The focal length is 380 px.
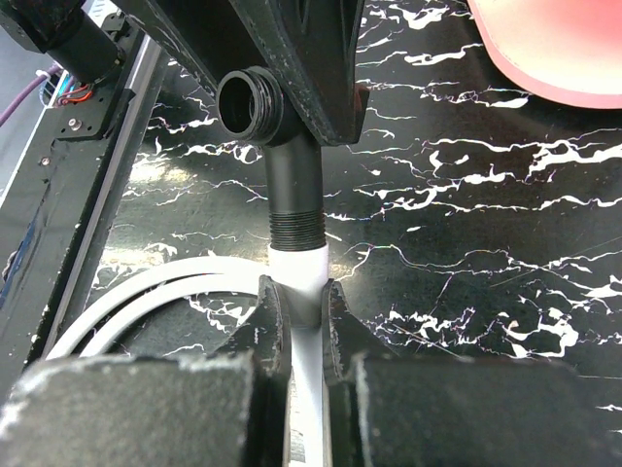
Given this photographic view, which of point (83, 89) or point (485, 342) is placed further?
point (83, 89)

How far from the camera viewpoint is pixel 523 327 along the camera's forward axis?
0.24 m

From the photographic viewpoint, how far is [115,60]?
1.471 feet

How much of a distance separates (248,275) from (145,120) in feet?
0.81

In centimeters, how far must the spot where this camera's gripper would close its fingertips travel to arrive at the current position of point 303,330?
1.8

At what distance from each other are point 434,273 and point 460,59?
0.20 meters

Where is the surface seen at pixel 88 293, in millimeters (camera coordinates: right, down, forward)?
(-213, 52, 356)

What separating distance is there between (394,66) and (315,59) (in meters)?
0.28

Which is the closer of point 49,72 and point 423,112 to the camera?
point 423,112

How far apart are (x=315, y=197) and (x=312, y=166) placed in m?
0.01

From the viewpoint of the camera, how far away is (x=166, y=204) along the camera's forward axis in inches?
14.44

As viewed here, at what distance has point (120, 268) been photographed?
1.164 ft

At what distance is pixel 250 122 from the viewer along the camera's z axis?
4.83 inches

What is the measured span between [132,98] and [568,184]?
0.46 m

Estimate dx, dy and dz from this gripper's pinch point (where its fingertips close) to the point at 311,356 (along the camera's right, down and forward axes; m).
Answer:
(0.001, 0.025, -0.007)

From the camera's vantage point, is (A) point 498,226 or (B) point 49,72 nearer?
(A) point 498,226

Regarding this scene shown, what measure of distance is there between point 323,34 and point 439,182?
8.27 inches

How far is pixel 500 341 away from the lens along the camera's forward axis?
0.25 m

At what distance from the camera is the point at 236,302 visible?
30.8 cm

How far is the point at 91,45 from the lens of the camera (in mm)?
419

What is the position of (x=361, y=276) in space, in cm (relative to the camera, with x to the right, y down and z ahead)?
(3.5, 2.9, 28.7)

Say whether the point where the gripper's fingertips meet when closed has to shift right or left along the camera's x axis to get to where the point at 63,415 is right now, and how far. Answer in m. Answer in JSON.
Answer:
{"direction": "left", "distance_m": 0.019}

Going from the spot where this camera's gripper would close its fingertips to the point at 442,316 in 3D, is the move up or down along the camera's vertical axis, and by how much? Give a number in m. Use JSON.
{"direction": "down", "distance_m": 0.035}

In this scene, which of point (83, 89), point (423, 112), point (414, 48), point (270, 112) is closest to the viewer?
point (270, 112)

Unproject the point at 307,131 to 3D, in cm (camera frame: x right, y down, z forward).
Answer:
(-0.2, -3.4, 12.4)

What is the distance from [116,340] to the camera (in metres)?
0.33

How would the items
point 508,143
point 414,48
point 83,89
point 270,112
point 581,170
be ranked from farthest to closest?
point 83,89 → point 414,48 → point 508,143 → point 581,170 → point 270,112
